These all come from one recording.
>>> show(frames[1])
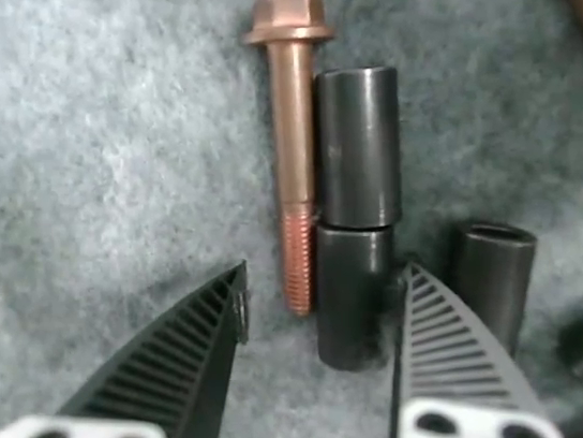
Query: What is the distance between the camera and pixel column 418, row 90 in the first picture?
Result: about 11.0 centimetres
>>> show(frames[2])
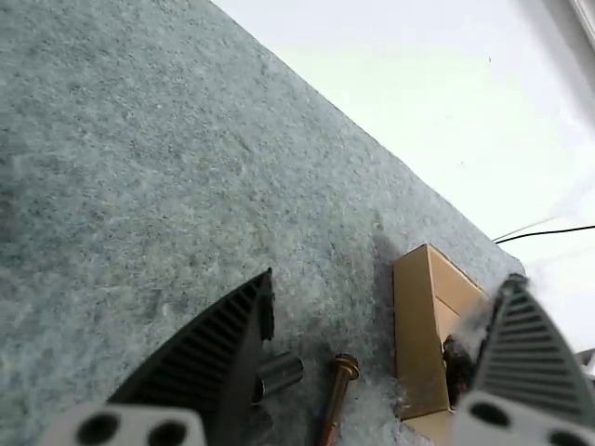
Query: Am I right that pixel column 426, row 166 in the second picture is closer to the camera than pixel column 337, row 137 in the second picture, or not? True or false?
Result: false
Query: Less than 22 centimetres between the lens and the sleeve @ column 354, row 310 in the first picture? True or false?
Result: true
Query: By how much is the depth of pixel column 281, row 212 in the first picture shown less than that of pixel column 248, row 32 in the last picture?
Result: 30.0 centimetres
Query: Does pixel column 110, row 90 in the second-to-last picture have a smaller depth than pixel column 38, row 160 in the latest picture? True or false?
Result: true
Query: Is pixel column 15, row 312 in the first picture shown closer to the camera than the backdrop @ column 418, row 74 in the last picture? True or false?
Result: true
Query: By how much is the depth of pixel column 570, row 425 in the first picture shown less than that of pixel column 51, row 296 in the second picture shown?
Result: 5.0 centimetres
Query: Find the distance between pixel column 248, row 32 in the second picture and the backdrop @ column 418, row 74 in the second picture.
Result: about 19.0 centimetres
